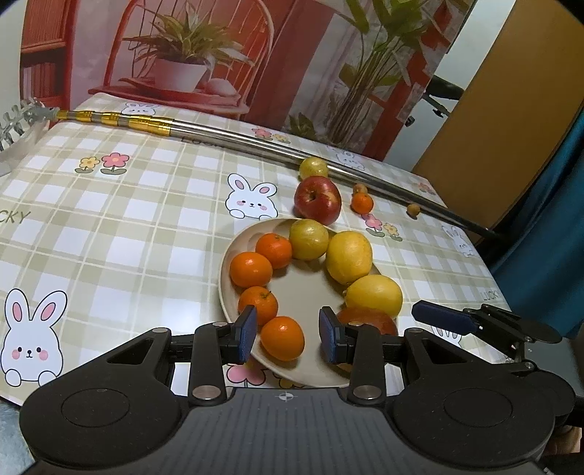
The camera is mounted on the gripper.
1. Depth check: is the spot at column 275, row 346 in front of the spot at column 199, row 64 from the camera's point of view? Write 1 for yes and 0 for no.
1
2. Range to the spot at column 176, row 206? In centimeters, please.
29.5 centimeters
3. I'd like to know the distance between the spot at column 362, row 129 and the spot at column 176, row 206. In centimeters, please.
67.4 centimeters
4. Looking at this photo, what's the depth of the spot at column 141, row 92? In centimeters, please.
54.9 centimeters
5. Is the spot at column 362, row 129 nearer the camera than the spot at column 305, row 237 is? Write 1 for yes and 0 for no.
0
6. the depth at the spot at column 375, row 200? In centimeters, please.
47.8 centimeters
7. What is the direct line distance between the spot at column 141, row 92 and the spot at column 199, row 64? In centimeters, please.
16.6 centimeters
